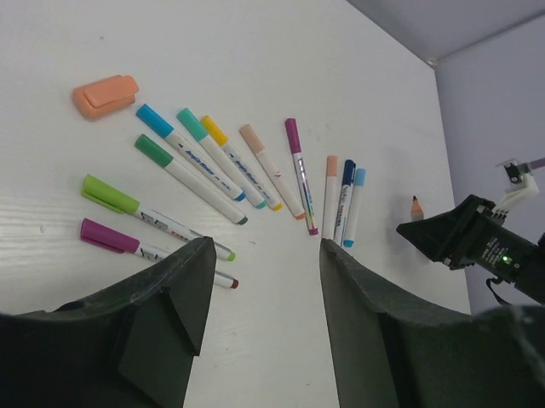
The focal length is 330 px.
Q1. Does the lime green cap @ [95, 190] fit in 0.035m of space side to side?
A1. Yes

